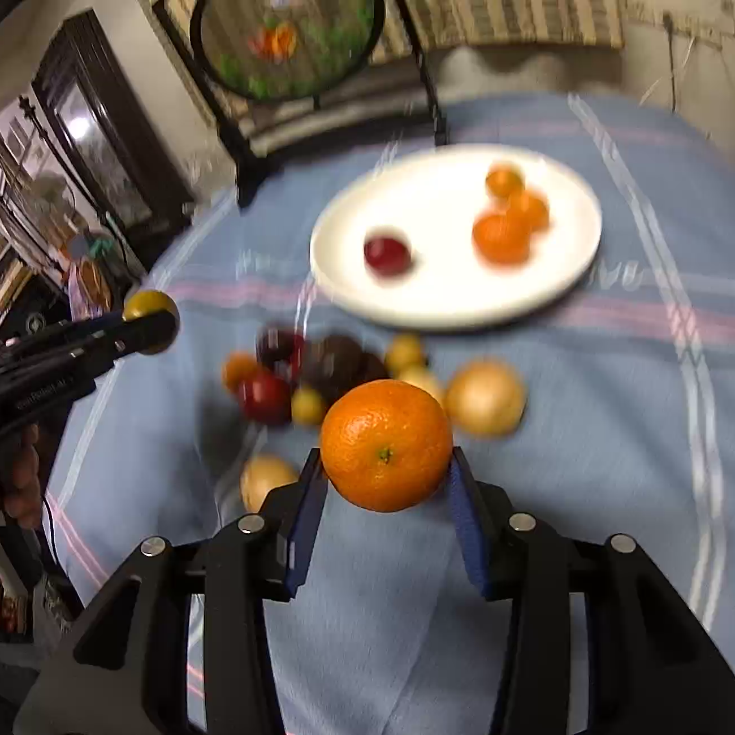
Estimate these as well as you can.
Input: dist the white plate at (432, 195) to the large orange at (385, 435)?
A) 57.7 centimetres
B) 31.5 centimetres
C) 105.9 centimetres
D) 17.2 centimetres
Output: B
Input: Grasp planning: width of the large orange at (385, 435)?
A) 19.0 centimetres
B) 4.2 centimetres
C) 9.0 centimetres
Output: B
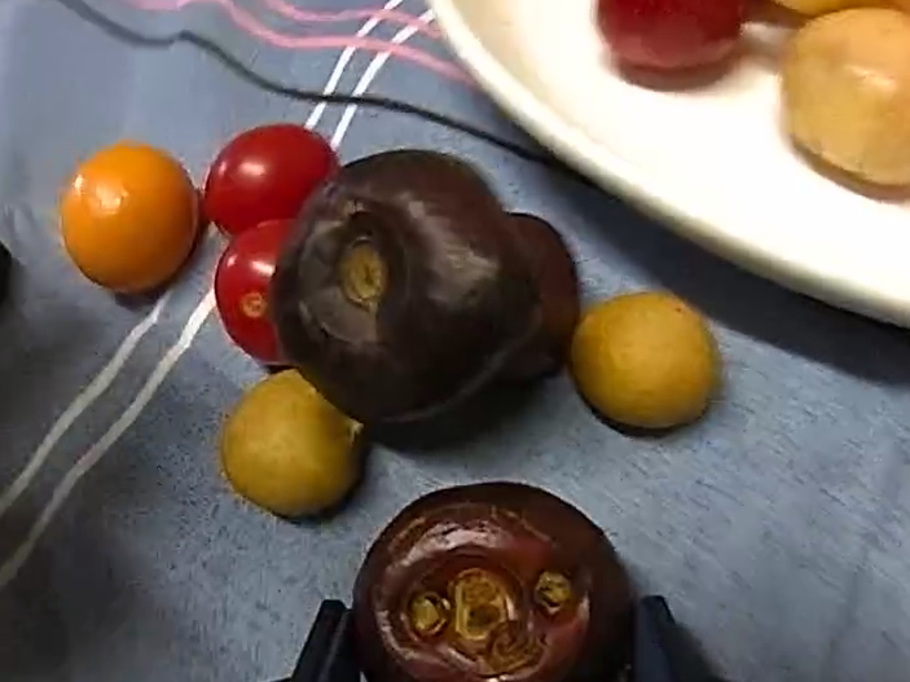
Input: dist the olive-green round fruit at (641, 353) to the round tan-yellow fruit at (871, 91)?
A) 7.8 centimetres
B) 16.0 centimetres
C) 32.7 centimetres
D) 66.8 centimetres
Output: A
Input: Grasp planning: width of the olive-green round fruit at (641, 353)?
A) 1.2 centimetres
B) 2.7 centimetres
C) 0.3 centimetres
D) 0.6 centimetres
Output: B
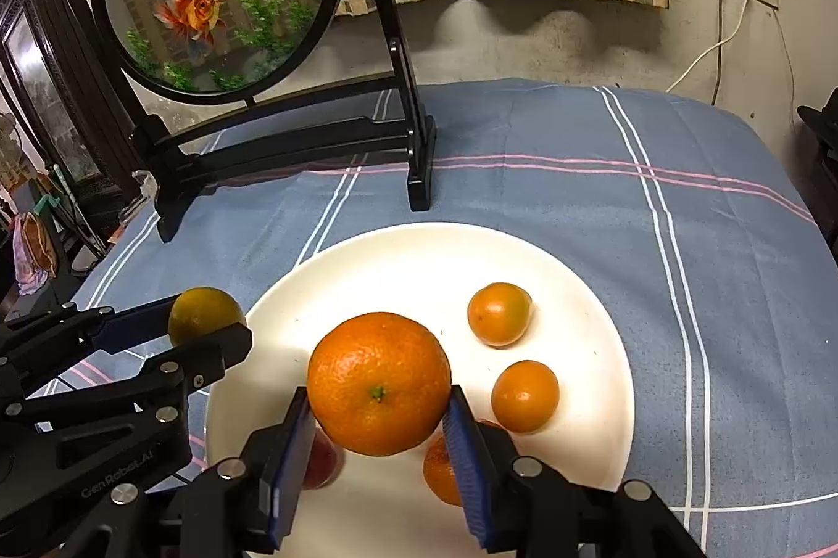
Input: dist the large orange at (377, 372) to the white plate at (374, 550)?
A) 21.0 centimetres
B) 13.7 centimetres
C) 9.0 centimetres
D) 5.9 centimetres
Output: B
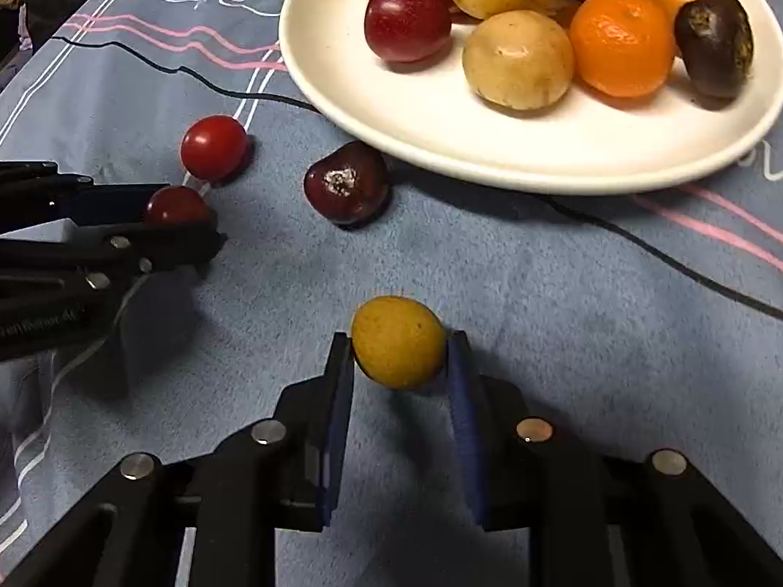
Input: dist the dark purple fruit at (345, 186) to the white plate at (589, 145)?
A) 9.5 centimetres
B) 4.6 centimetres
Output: A
